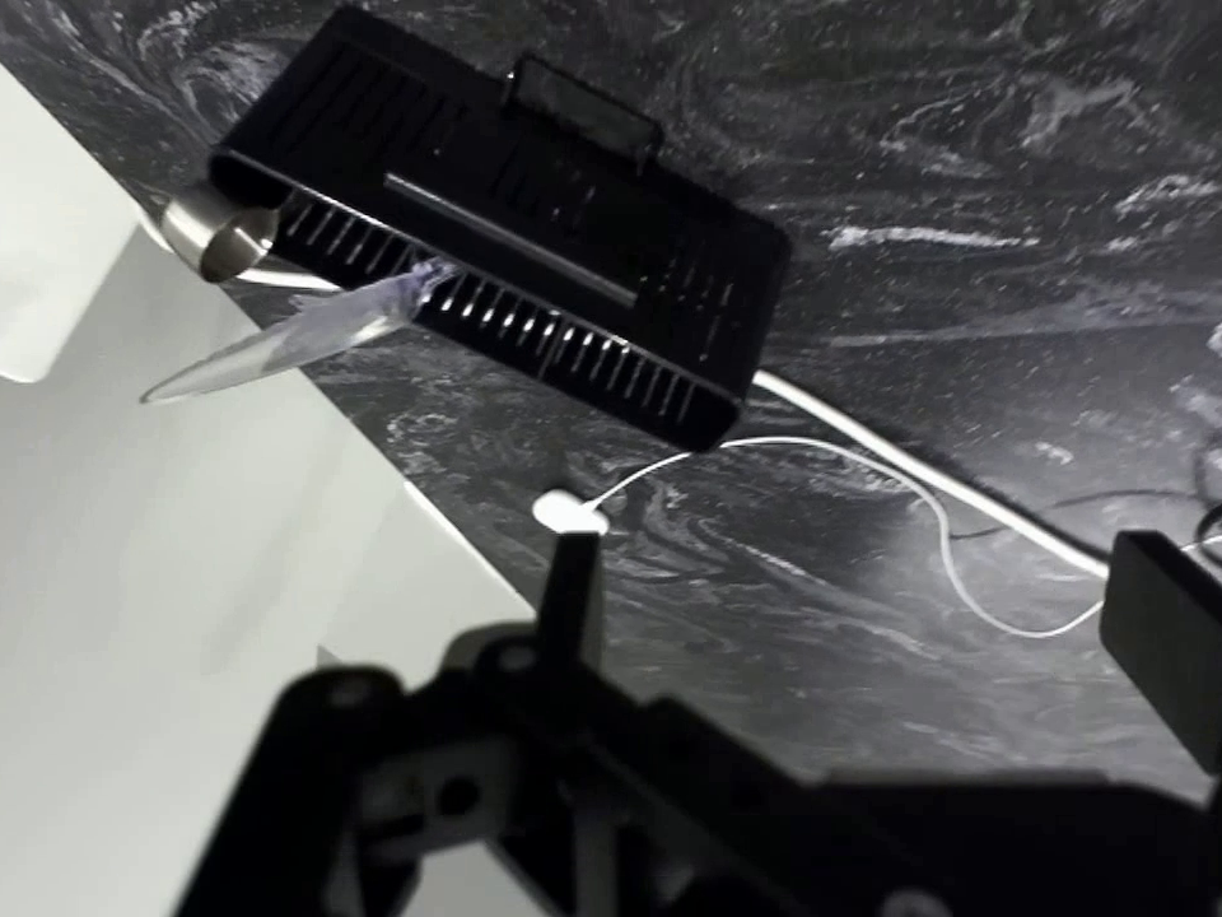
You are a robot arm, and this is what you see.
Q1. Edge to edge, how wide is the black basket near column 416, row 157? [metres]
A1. 0.138 metres

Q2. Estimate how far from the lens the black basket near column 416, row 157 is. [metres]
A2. 0.423 metres

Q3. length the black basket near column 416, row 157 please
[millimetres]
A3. 252 millimetres

